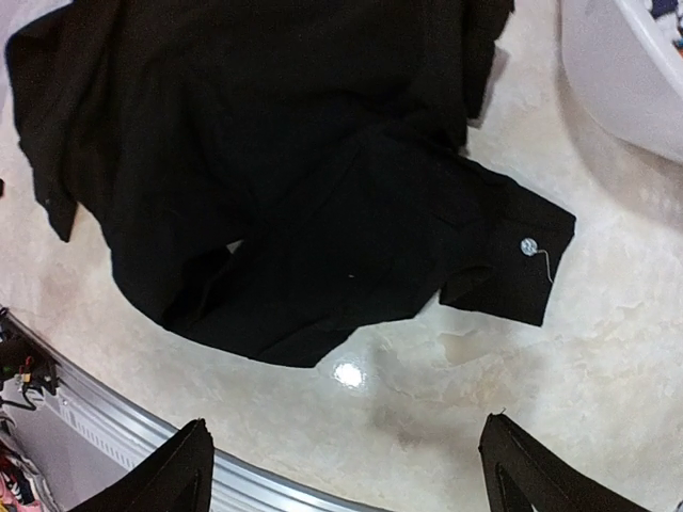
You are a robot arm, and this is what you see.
- distance camera the surface at (624, 297)
1. 23 cm
2. 34 cm
- 1
- Measure the surface at (630, 261) to the surface at (640, 401), straight line.
1. 13 cm
2. 20 cm
3. 31 cm
4. 8 cm
- 1
- What distance separates the surface at (257, 144) from the camera?
1. 28 cm
2. 17 cm
3. 45 cm
4. 10 cm
- 1
- Depth of the surface at (626, 259) from the viewer?
1. 23 cm
2. 6 cm
3. 12 cm
4. 3 cm
- 1
- Let me know the depth of the surface at (630, 261).
1. 16 cm
2. 23 cm
- 2
